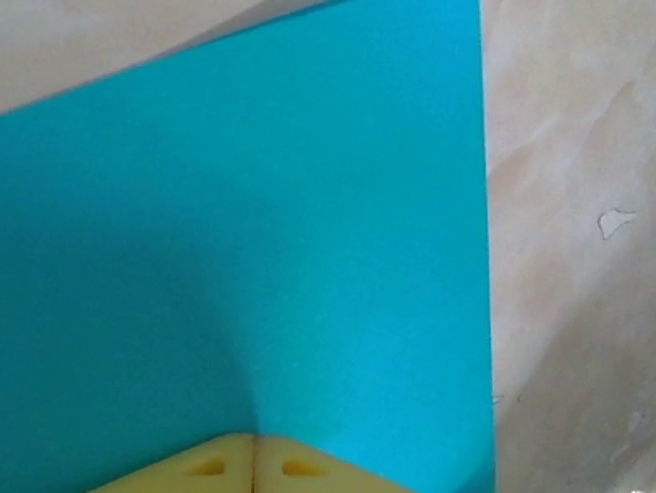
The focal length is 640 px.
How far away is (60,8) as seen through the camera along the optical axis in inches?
2.36

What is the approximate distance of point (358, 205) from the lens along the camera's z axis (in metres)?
0.09

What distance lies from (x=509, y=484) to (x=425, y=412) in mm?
50

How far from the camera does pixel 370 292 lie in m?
0.10

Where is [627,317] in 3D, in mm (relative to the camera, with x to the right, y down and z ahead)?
(75, 18, 170)

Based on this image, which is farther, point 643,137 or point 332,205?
point 643,137

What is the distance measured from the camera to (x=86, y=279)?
0.07 meters

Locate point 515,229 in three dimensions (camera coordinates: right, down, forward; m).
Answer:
(0.035, -0.003, 0.125)

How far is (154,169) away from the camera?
0.229 feet

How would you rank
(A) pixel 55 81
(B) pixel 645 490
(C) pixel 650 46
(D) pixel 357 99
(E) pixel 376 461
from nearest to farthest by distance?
(A) pixel 55 81 → (D) pixel 357 99 → (E) pixel 376 461 → (C) pixel 650 46 → (B) pixel 645 490

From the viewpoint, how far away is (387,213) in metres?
0.10

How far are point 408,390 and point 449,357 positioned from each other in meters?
0.01

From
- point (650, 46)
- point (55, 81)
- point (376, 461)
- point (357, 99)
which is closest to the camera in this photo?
point (55, 81)

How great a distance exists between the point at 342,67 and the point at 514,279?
0.07 m

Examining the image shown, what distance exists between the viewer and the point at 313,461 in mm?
83

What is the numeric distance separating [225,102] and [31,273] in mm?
29

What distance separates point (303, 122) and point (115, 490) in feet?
0.16

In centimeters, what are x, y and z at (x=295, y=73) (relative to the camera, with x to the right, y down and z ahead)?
(-0.4, -2.1, 7.9)

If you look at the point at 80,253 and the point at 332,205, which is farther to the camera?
the point at 332,205

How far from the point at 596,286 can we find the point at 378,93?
0.09 metres

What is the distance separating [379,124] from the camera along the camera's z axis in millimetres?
90

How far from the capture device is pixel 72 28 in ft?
0.20

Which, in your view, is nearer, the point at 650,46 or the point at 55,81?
the point at 55,81
